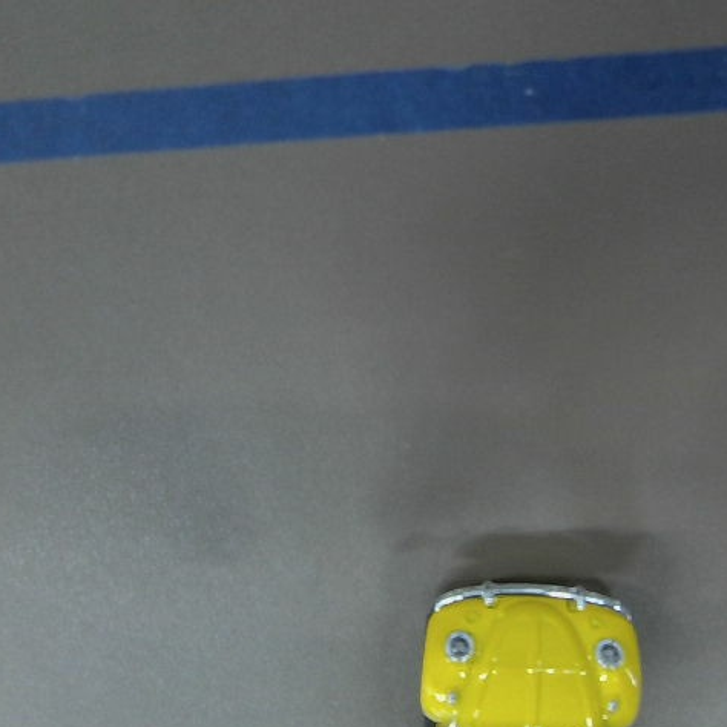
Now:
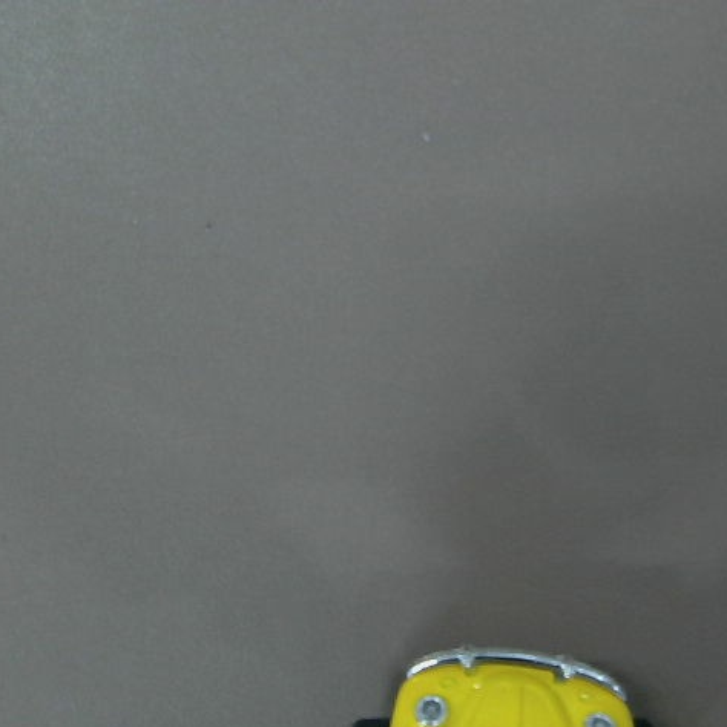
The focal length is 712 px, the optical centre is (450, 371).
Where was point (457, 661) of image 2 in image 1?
moved
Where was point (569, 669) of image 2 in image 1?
moved
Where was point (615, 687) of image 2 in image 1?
moved
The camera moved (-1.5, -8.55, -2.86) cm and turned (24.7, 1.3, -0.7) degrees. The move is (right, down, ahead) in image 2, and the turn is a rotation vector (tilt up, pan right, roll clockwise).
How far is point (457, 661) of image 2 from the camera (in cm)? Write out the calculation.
Match in image 1: it moved, so can't triangulate
Estimated depth ~ 15.1 cm
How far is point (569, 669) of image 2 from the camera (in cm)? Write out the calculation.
Match in image 1: it moved, so can't triangulate
Estimated depth ~ 15.0 cm
